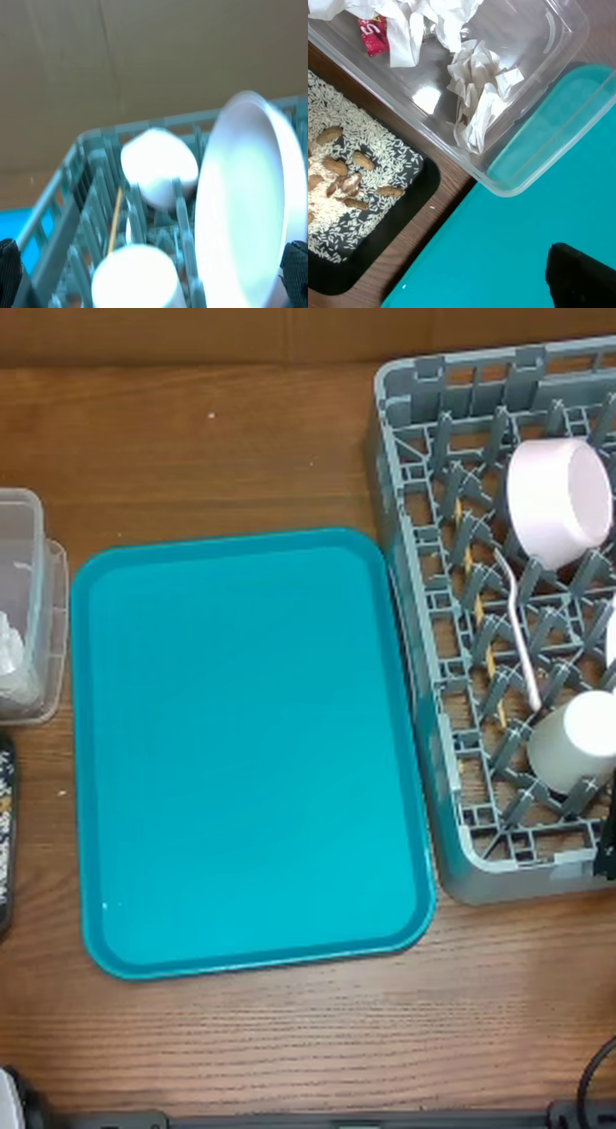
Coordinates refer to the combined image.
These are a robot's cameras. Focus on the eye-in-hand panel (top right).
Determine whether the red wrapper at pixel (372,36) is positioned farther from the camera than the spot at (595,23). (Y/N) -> N.
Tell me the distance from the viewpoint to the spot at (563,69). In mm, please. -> 310 millimeters.
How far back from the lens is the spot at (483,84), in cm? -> 23.4 centimeters.
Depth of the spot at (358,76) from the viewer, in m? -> 0.168 meters.
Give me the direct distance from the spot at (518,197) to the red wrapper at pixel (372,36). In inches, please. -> 9.6 inches.
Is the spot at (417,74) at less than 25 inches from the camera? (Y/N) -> Y.
